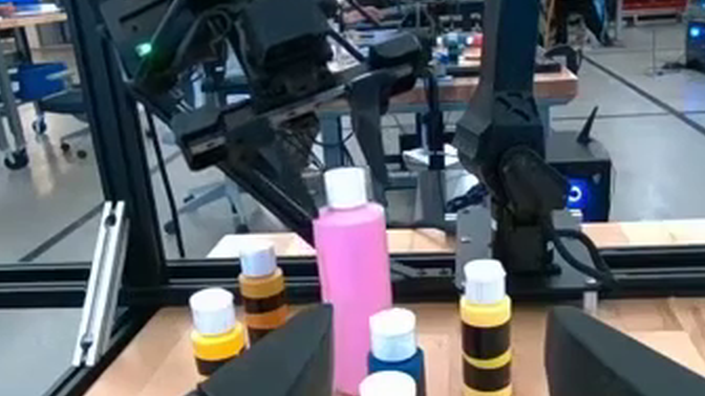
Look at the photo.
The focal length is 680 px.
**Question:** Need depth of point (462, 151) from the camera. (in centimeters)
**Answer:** 60.2 cm

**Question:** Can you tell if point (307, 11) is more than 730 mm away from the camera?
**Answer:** no

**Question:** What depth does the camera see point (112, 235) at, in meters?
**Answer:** 0.623 m

